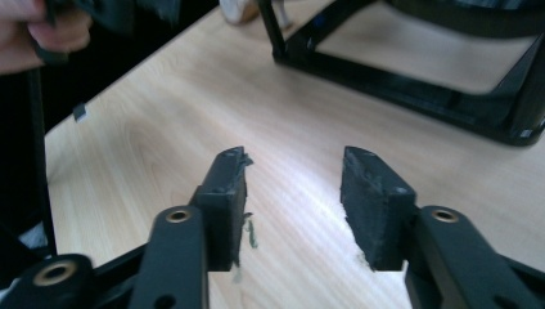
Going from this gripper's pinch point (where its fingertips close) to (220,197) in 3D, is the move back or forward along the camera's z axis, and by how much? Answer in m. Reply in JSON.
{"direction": "back", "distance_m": 0.041}

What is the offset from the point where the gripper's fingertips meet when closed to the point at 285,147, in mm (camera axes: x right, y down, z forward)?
(4, -13, 147)

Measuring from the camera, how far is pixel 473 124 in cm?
19.8

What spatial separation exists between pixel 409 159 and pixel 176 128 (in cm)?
25.8

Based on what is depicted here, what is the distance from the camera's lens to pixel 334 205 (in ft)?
0.684

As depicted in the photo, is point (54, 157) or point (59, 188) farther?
point (54, 157)

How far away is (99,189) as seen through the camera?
0.320 meters

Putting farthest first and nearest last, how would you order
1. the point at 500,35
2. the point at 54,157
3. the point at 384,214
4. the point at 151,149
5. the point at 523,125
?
the point at 54,157 → the point at 151,149 → the point at 523,125 → the point at 500,35 → the point at 384,214

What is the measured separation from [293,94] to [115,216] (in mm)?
225

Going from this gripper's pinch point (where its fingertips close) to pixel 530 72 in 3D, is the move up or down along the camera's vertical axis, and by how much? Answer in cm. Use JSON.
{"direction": "up", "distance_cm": 5.2}

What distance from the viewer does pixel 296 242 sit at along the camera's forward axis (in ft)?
0.660

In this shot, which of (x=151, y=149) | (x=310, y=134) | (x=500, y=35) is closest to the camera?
(x=500, y=35)

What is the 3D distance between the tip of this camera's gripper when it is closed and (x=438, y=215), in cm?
5.5

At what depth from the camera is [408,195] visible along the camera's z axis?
70 mm

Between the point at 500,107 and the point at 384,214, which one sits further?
the point at 500,107

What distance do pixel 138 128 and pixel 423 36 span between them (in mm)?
356

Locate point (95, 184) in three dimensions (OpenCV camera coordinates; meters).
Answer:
(-0.208, 0.036, 0.329)

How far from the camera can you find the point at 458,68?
0.245m

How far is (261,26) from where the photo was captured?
42.5cm

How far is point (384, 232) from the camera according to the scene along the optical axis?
0.074 m

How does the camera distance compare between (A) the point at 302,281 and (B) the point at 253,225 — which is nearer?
(A) the point at 302,281

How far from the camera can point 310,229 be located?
8.01 inches

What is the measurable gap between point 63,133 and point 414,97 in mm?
497

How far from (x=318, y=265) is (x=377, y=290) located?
3.9 cm

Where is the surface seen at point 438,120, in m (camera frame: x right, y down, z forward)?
(0.133, -0.027, 0.221)

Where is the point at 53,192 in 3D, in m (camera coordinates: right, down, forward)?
(-0.277, 0.049, 0.351)

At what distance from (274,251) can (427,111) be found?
0.163m
